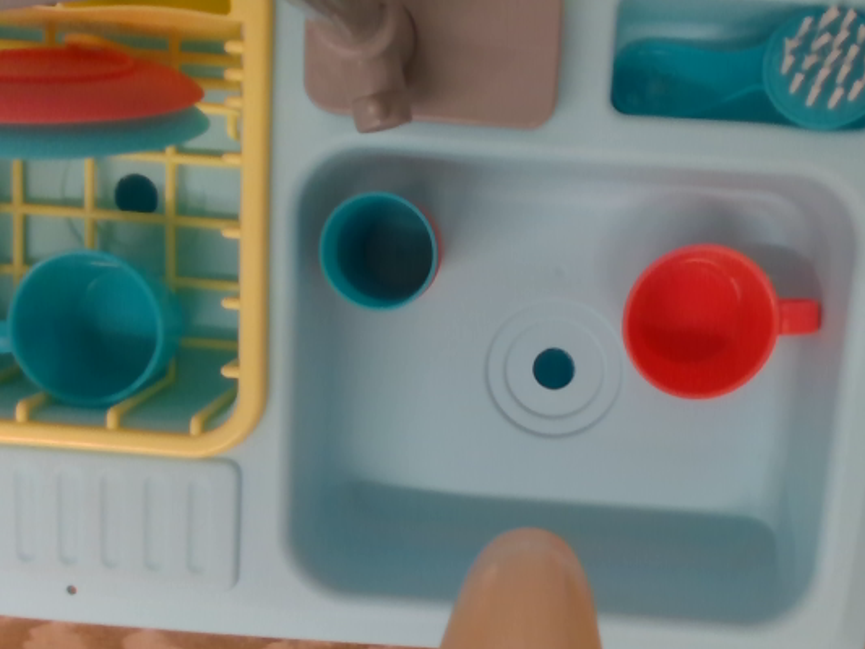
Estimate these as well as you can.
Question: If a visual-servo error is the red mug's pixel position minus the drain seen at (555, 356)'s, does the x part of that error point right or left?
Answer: Right

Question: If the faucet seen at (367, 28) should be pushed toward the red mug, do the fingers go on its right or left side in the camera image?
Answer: Left

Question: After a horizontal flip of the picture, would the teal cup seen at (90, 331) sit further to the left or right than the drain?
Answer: Right

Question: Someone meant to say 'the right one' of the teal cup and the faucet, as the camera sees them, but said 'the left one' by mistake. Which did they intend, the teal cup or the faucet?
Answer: The faucet

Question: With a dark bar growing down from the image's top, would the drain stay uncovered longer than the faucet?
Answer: Yes

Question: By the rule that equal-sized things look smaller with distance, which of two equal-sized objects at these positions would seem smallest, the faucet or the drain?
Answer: The drain

